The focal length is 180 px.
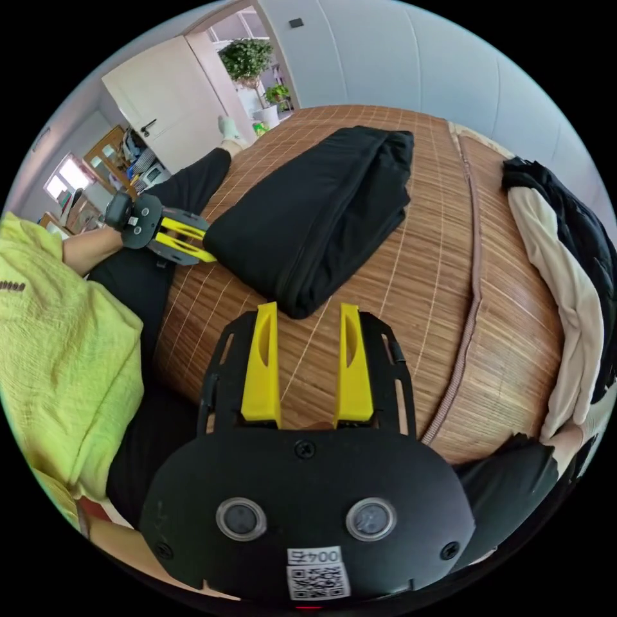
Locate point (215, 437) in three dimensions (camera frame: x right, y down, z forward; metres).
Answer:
(-0.031, 0.040, 0.045)

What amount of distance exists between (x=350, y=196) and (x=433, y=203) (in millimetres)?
173

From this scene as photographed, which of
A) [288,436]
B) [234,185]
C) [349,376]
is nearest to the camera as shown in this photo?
[288,436]

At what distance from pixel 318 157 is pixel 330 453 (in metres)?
0.408

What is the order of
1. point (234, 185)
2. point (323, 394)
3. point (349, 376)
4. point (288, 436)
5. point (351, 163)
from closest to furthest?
point (288, 436)
point (349, 376)
point (323, 394)
point (351, 163)
point (234, 185)

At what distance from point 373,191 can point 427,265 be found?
5.59 inches

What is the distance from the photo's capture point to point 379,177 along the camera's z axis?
0.242 m

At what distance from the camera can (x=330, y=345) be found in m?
0.221

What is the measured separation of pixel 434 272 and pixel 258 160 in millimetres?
587

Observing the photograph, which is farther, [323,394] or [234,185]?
[234,185]

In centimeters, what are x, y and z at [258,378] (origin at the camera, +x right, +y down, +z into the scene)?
(-2.3, 2.8, 7.2)

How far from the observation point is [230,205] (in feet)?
1.229

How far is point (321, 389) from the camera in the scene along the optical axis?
0.679 feet

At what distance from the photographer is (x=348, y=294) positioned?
23.8cm

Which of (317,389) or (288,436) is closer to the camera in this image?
(288,436)

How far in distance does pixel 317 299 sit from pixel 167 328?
0.331 meters

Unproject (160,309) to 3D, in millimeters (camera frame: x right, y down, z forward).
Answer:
(-334, -8, 317)

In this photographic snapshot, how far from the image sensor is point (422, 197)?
261 millimetres

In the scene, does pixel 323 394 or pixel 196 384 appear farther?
pixel 196 384

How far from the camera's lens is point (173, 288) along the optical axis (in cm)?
34.2

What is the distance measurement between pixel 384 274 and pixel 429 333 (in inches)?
3.92

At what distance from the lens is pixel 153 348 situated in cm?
30.7

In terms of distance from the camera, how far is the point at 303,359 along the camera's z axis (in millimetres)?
224
